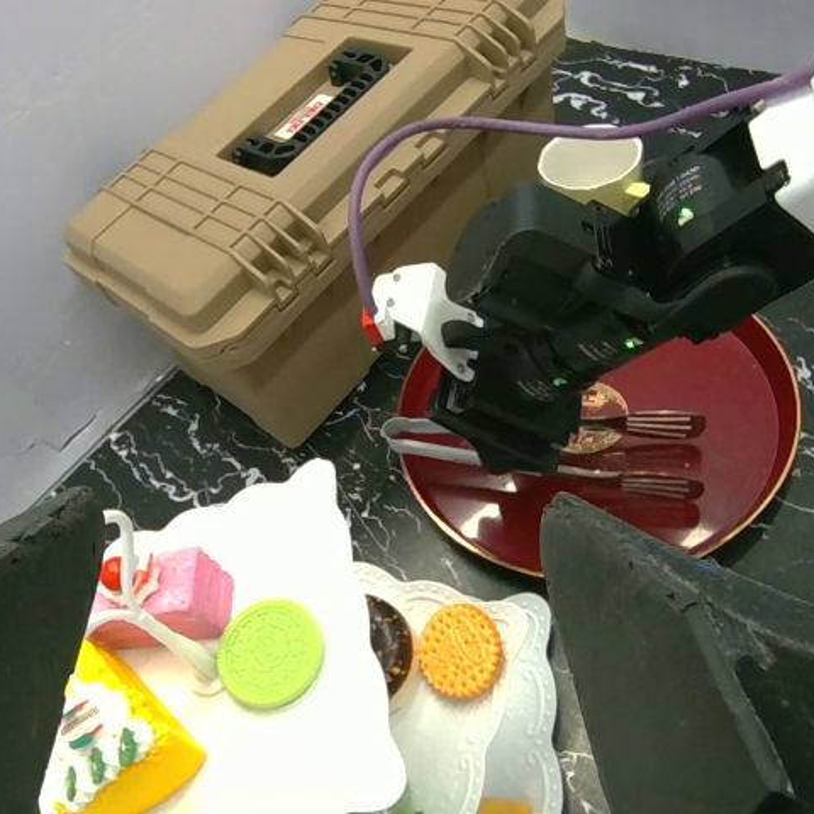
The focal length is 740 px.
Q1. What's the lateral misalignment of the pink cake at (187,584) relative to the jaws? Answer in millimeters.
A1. 55 mm left

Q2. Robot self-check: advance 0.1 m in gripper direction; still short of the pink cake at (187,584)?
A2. nope

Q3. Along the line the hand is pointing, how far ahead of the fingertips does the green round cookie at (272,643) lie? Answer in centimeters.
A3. approx. 3.5 cm

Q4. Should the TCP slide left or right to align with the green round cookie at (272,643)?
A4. left

